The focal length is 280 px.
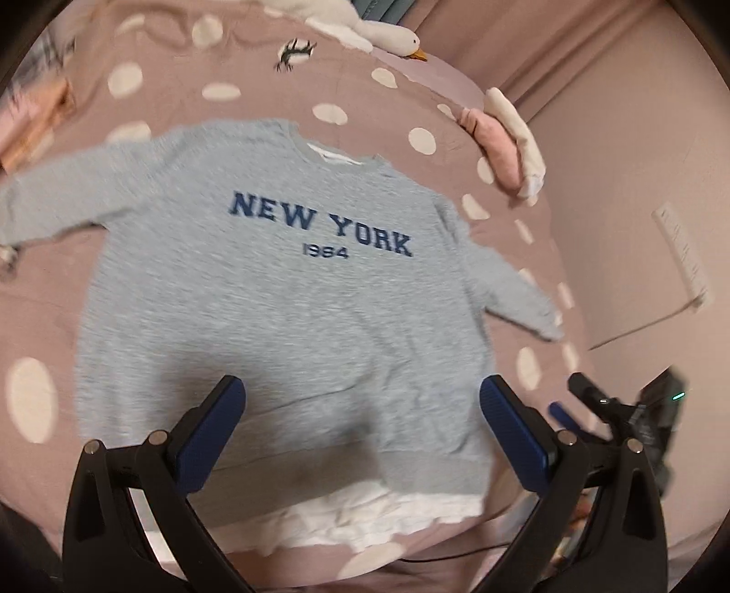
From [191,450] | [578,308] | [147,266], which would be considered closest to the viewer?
[191,450]

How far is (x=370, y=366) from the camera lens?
9.48 inches

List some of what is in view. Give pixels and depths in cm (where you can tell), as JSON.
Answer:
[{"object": "grey sweatshirt", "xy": [284, 296], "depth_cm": 23.3}, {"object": "white goose plush", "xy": [365, 28]}, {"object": "polka-dot bed cover", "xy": [137, 78]}, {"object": "white under-layer", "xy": [365, 510], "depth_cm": 15.7}]

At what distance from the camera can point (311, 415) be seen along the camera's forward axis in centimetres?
19.4

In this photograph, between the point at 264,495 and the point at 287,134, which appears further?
the point at 287,134

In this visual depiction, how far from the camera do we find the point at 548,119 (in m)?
1.040

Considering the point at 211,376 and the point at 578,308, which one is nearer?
the point at 211,376

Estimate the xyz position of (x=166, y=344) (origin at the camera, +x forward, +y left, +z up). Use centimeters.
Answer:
(16.5, 14.6, -3.4)

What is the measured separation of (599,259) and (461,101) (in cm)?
80.1

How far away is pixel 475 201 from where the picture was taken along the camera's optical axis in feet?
1.668

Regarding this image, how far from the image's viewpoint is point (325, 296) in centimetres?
25.2

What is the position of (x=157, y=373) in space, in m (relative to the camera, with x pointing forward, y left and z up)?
(0.152, 0.148, -0.054)

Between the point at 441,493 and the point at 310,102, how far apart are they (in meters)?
0.588

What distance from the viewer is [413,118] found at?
49.1 centimetres

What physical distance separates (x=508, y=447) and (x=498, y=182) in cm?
68.4

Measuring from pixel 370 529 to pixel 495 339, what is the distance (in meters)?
0.285

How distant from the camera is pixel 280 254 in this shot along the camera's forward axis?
252 mm

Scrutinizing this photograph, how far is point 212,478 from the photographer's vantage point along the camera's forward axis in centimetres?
13.5
